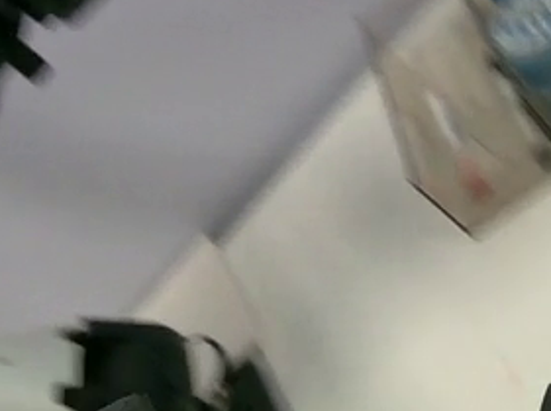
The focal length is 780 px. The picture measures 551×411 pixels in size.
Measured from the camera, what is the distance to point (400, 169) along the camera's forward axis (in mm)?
583

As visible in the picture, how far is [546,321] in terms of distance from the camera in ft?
1.32

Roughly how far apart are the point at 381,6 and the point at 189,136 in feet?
0.67

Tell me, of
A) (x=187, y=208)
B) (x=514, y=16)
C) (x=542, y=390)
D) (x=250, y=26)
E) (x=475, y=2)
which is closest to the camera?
(x=542, y=390)

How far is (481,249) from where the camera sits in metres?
0.47

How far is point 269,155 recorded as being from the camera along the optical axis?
0.73 m

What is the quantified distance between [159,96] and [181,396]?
0.32m

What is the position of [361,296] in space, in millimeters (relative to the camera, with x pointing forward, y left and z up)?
(532, -60, -63)

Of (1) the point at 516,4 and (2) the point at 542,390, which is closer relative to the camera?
(2) the point at 542,390

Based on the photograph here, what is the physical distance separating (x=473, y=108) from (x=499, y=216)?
0.09 metres

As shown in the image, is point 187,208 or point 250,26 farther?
point 187,208

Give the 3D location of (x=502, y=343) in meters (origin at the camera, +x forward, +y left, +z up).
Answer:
(0.417, -0.127, -0.077)

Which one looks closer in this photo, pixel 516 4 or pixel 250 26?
pixel 516 4

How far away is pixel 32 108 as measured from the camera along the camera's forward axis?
0.66 metres

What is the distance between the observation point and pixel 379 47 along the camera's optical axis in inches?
27.72

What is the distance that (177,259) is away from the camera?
747mm

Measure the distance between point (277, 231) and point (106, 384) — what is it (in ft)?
0.88

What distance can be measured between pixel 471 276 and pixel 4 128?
398 millimetres

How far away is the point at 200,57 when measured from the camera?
0.68 meters

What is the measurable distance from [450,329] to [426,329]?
0.065 feet

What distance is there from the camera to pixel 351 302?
53.7 centimetres

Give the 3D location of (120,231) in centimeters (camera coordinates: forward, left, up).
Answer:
(72.0, 13.7, -2.6)

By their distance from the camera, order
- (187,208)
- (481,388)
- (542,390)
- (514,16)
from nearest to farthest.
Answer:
1. (542,390)
2. (481,388)
3. (514,16)
4. (187,208)
